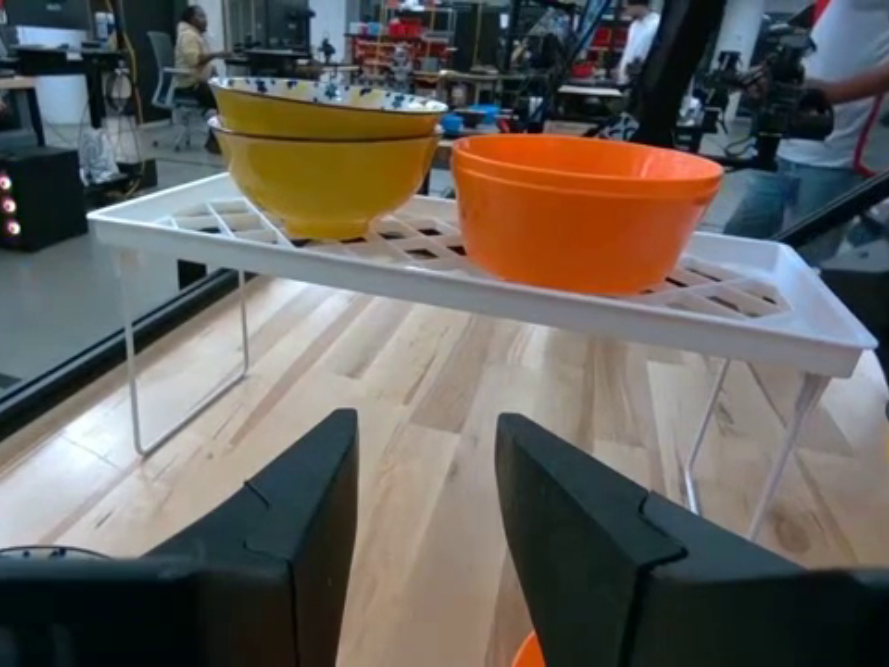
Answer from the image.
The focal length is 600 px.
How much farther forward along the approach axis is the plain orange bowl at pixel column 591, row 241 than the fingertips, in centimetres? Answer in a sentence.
Looking down the gripper's axis, the fingertips are behind the plain orange bowl at pixel column 591, row 241 by 14 centimetres.
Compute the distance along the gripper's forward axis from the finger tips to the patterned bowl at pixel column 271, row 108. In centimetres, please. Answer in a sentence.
The patterned bowl at pixel column 271, row 108 lies ahead of the gripper tips, along the gripper axis, by 19 centimetres.
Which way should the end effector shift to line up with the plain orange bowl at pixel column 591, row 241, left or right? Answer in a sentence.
The lateral correction needed for the plain orange bowl at pixel column 591, row 241 is to the right.
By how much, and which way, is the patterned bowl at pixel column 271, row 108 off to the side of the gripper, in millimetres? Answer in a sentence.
Measured sideways from the fingers, the position of the patterned bowl at pixel column 271, row 108 is 61 millimetres left.
